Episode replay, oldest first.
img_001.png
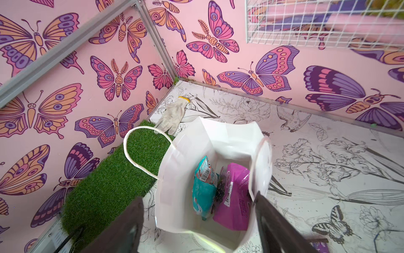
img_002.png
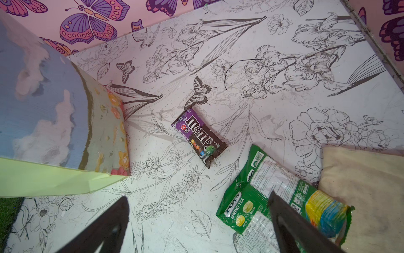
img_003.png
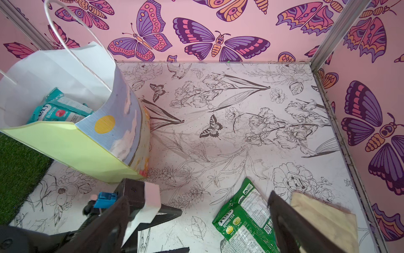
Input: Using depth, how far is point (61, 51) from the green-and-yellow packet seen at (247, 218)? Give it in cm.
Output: roughly 49.3 cm
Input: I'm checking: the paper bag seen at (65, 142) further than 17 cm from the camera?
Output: Yes
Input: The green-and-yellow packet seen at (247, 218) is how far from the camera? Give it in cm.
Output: That's 31.4 cm.
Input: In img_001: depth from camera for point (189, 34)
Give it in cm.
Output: I'd say 58.3 cm.
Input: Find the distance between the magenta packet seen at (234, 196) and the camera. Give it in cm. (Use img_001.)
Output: Maybe 31.2 cm.
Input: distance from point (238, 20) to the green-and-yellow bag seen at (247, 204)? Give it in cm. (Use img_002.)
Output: About 42.8 cm apart.
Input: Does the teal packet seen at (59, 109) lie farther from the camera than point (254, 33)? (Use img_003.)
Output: No
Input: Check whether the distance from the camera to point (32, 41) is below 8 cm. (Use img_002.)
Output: No
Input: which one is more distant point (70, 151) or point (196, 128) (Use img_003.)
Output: Point (196, 128), I'd say.
